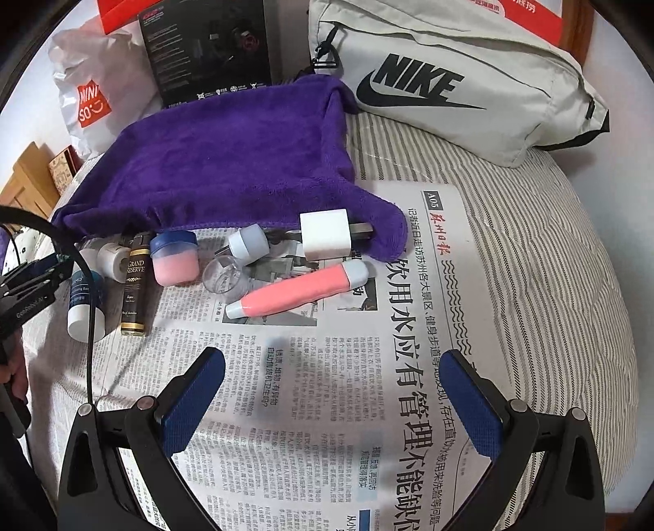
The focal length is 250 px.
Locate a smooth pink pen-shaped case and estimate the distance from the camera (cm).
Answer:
(302, 292), 14.4 cm

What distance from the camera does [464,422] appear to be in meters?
0.075

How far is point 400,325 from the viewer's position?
14.4 cm

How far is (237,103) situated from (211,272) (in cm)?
24.5

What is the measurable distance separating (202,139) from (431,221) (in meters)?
0.274

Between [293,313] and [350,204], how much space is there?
0.244 feet

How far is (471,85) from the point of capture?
0.164m

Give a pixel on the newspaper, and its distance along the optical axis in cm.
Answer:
(348, 367), 13.2 cm

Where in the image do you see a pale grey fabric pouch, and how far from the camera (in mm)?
[449, 82], 175 mm

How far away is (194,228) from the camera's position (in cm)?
17.8

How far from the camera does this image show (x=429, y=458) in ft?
0.332

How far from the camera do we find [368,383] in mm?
126

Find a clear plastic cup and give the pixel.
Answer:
(226,275)

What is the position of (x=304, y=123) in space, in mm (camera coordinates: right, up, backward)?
(-32, 174, -244)

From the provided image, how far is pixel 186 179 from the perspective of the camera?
0.206 meters

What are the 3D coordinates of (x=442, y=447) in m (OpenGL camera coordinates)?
(0.058, -0.090, -0.102)

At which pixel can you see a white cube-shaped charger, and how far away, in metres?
(325, 235), 0.144 metres

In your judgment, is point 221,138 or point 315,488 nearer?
point 315,488

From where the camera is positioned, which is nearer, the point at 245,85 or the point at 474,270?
the point at 474,270

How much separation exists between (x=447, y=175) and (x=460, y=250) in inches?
3.78

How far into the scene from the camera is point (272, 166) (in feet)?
0.681

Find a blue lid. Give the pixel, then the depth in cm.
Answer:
(173, 238), 14.4 cm

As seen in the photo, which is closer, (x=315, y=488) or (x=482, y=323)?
(x=315, y=488)
